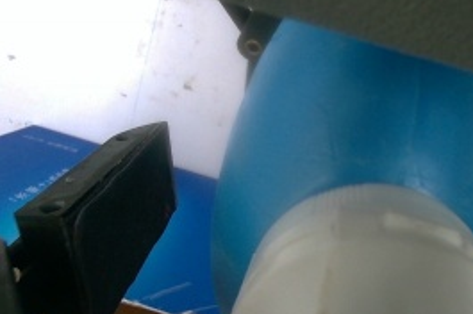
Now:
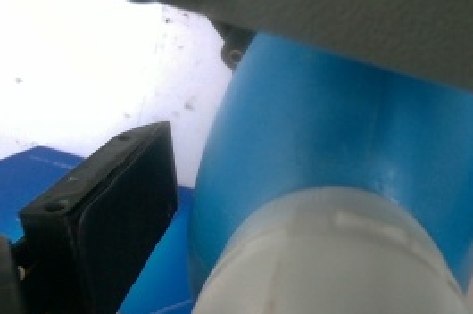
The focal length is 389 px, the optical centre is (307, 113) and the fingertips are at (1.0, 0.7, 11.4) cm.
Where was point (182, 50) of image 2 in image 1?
[182, 29]
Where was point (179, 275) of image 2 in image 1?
[176, 257]
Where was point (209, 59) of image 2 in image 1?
[211, 39]
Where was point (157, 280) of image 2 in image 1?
[154, 264]
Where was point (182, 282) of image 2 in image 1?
[181, 264]
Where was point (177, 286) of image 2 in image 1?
[174, 267]
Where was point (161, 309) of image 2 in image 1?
[159, 291]
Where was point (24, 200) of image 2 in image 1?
[19, 183]
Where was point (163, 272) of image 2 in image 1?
[160, 254]
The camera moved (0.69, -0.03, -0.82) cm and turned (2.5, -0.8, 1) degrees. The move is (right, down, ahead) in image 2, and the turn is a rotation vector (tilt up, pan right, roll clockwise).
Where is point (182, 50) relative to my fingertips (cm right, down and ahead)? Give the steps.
Same point in image 1: (182, 29)
Lens distortion: small
Without the rotation = (182, 29) rotated by (-2.5, 0.8, -1) degrees = (188, 49)
Parallax in x = 188 - 182 = 6 px, too small to triangulate
Depth ≈ 33.8 cm
Right of the camera = (x - centre x) * depth / focal length = (182 - 307) * 33.8 / 389 = -10.9 cm
Down from the camera = (y - centre y) * depth / focal length = (50 - 113) * 33.8 / 389 = -5.5 cm
From the fingertips = (right, down, depth) - fingertips = (-10.9, -5.5, 33.8) - (1.0, 0.7, 11.4) = (-11.9, -6.2, 22.4) cm
Between the fingers? no
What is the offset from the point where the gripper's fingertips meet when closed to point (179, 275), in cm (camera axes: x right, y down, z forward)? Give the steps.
Same point in image 1: (176, 257)
Lens distortion: small
Without the rotation = (176, 257) rotated by (-2.5, 0.8, -1) degrees = (183, 278)
Parallax in x = 183 - 179 = 4 px, too small to triangulate
Depth ≈ 24.6 cm
Right of the camera ≈ -8.2 cm
Down from the camera ≈ 10.4 cm
From the fingertips = (right, down, depth) - fingertips = (-8.2, 10.4, 24.6) - (1.0, 0.7, 11.4) = (-9.2, 9.7, 13.2) cm
Between the fingers? no
